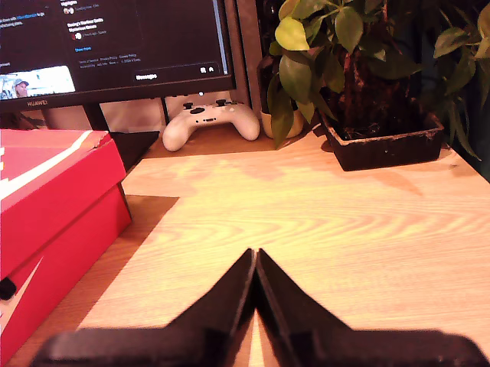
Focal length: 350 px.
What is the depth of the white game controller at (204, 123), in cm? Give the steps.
Physical span ≈ 15.1 cm
Opposite edges: (164, 129), (256, 116)
Span in the image = √((256 − 164)² + (129 − 116)²) = 93 px
Distance from the camera = focal length × physical span ÷ span in the image = 350 × 15.1 ÷ 93 = 56.8 cm
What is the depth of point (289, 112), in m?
0.499
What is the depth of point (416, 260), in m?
0.300
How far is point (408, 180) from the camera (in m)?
0.403
